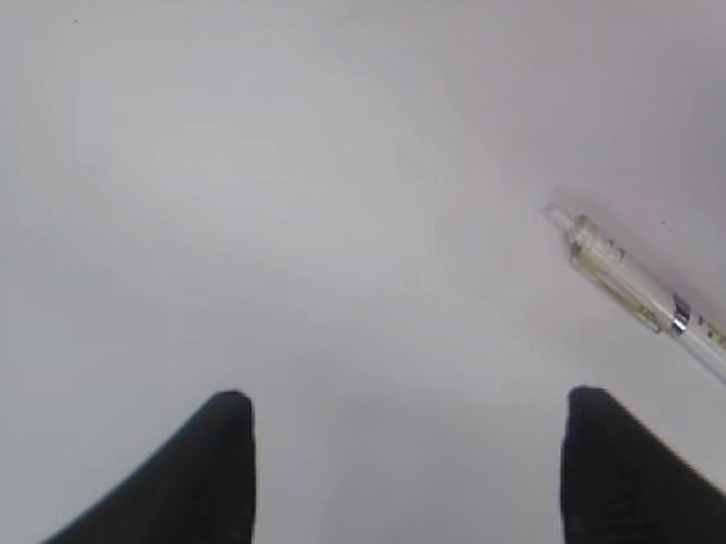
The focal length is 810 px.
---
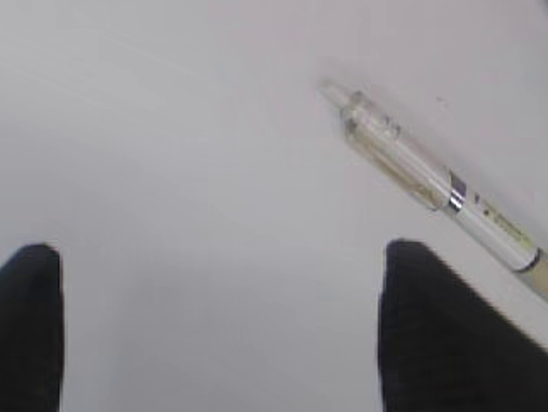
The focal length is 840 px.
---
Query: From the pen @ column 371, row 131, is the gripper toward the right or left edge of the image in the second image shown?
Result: Left.
